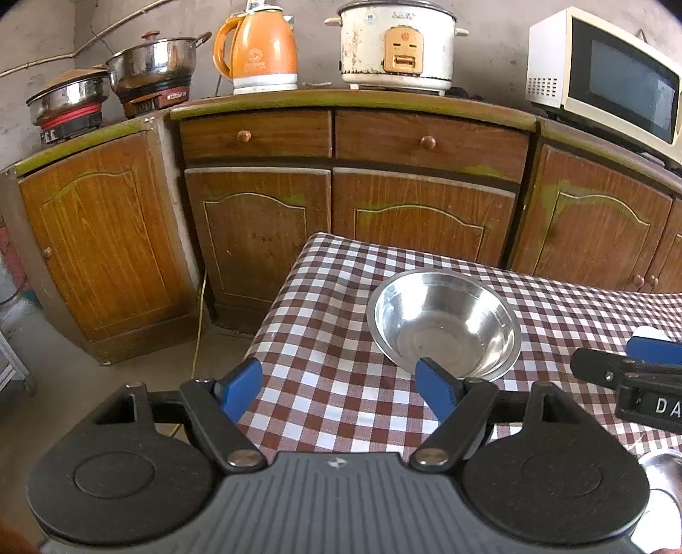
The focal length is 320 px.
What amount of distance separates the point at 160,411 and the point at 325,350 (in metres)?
0.259

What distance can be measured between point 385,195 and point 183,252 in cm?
55.2

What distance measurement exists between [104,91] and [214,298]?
81.0 cm

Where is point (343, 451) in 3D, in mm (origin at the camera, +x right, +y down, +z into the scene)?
(4, 141, 251)

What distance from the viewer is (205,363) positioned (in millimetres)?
868

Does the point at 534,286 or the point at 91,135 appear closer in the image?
the point at 534,286

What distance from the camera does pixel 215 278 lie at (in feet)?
2.805

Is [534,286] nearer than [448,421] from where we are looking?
No

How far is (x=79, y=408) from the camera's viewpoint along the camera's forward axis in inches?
26.80

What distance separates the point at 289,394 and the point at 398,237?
44.5 centimetres

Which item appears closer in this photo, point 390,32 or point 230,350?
point 390,32

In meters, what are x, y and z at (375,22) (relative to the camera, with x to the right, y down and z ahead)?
(0.074, -0.544, 0.473)

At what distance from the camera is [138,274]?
2.407 feet

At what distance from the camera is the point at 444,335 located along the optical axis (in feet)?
1.187

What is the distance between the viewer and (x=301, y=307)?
0.387 metres

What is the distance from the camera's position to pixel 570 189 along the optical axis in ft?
1.528

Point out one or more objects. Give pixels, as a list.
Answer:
- shiny metal dish (662, 482)

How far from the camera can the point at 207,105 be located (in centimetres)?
55.3
